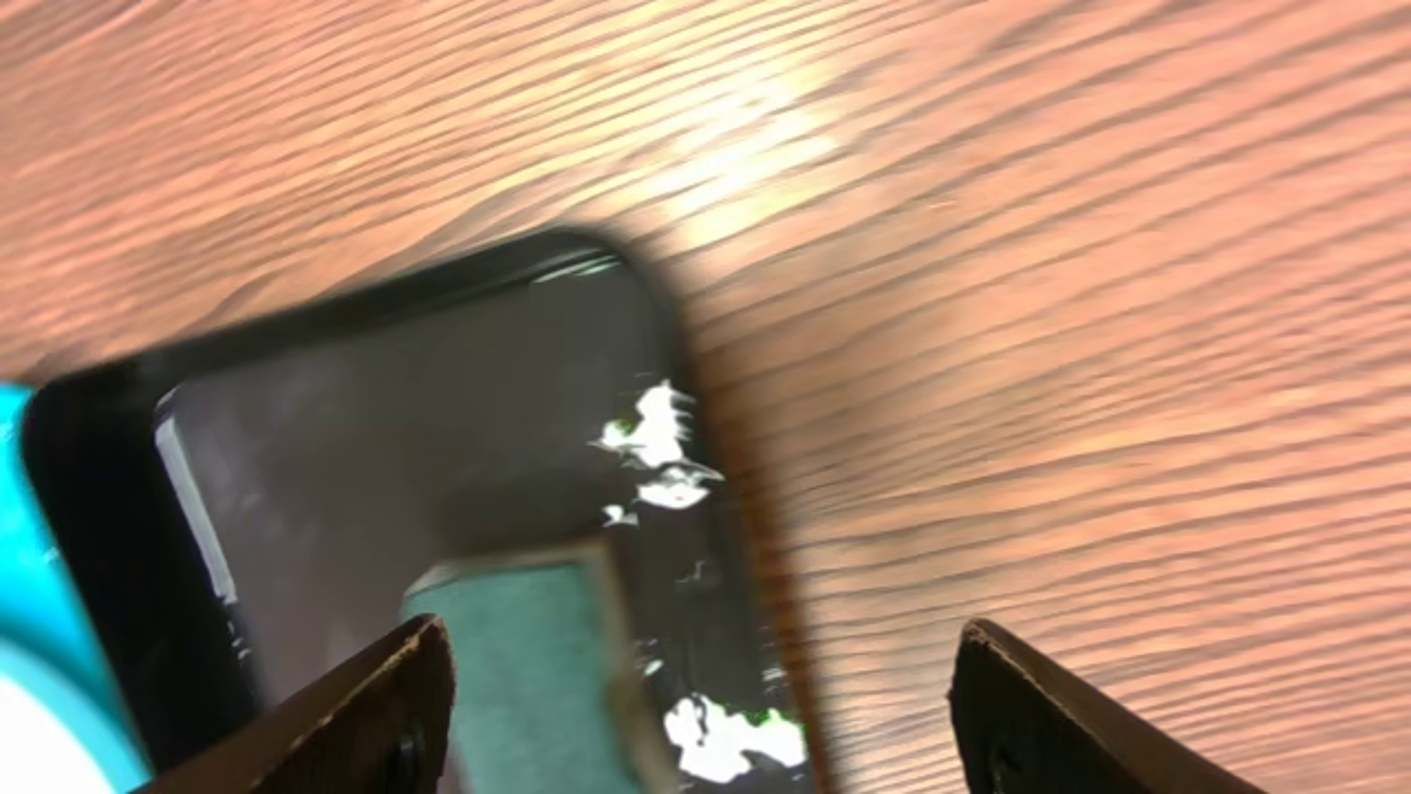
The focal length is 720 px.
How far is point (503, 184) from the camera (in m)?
0.207
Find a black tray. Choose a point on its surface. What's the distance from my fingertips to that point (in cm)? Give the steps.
Where the fingertips would meet: at (697, 657), depth ≈ 9.5 cm
Black tray: at (384, 415), depth ≈ 22.0 cm
Ahead = object depth - fingertip depth = 22.0 - 9.5 = 12.5 cm
Right of the fingertips ≈ -9.7 cm
Down from the fingertips ≈ -2.8 cm
Straight-line distance = √(ahead² + right² + down²) = √(12.5² + (-9.7)² + (-2.8)²) = 16.1 cm
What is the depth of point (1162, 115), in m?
0.187
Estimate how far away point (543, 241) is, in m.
0.208
